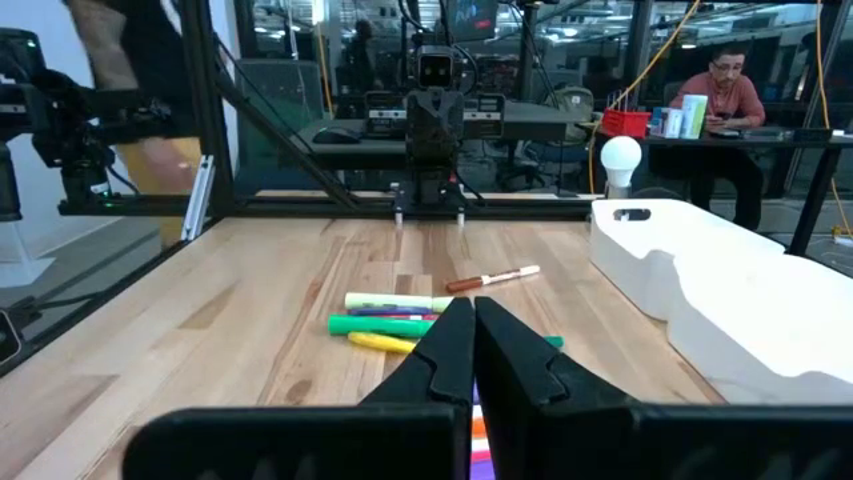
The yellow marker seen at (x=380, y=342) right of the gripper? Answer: nope
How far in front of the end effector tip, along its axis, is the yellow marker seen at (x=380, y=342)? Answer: Something like 0.242m.
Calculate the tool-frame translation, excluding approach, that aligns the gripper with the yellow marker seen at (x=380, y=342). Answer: Move the gripper 0.060m to the left and 0.170m down.
